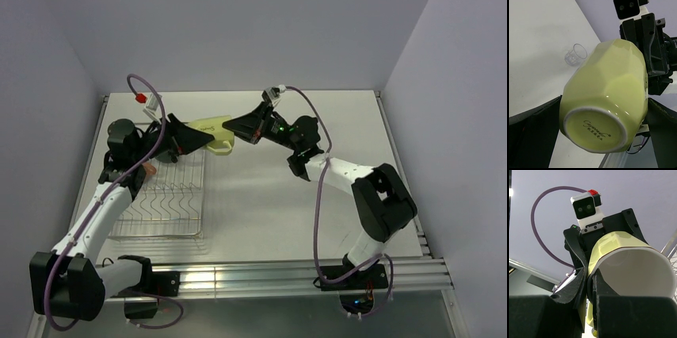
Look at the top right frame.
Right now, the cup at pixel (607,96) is 0.06 metres from the gripper tips.
